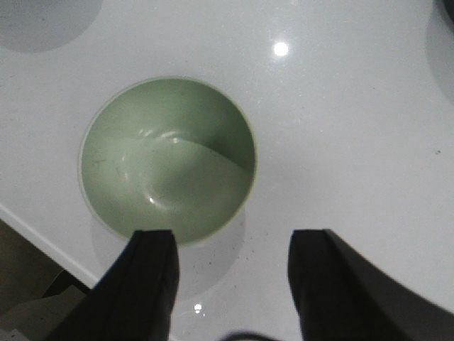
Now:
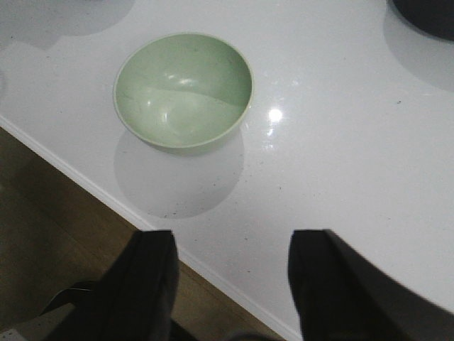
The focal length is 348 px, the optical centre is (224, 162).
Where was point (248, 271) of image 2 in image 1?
out of view
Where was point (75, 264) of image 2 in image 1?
hidden
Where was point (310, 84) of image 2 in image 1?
[329, 124]
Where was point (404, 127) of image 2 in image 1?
[442, 187]
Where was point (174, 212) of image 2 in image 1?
hidden
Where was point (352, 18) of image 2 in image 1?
[386, 25]
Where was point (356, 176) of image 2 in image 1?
[380, 253]
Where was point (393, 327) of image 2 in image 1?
on the gripper
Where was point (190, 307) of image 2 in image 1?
hidden
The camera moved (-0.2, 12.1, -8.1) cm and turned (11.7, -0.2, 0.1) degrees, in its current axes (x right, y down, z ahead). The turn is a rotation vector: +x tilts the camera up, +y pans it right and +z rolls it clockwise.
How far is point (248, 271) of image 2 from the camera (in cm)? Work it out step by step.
In image 1: out of view, so can't triangulate
Depth ≈ 31.8 cm
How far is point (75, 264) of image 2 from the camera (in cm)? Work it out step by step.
In image 1: hidden, so can't triangulate
Depth ≈ 104.3 cm
